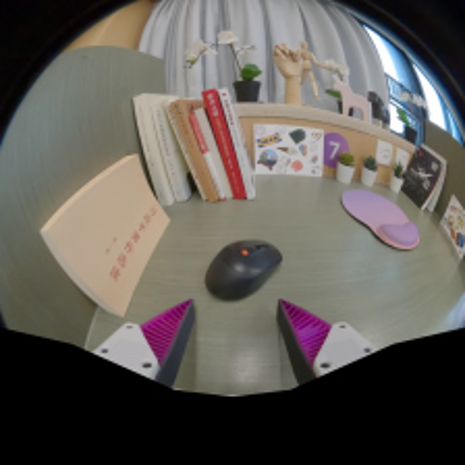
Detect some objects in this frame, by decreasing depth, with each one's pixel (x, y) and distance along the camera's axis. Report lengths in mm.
1. sticker sheet: [279, 148]; 470 mm
2. small potted succulent: [345, 165]; 440 mm
3. small potted succulent: [370, 167]; 425 mm
4. white book: [177, 171]; 365 mm
5. white book: [248, 173]; 364 mm
6. white book: [152, 152]; 319 mm
7. red book: [216, 119]; 291 mm
8. white book: [202, 117]; 291 mm
9. brown book: [179, 111]; 273 mm
10. black computer mouse: [241, 268]; 206 mm
11. beige book: [104, 235]; 192 mm

